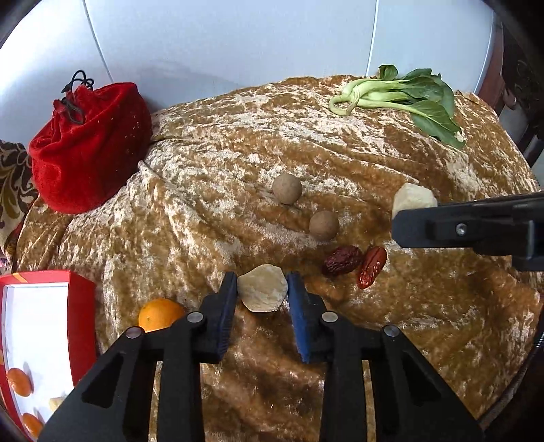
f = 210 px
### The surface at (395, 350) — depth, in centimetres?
About 5.3 centimetres.

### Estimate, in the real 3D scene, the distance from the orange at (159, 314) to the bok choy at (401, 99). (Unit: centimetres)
About 33.4 centimetres.

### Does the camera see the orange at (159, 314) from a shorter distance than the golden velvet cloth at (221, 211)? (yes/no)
Yes.

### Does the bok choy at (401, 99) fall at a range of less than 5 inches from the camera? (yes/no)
No.

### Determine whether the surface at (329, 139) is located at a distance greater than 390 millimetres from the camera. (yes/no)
No.

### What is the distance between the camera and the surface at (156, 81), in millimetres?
About 208 millimetres.

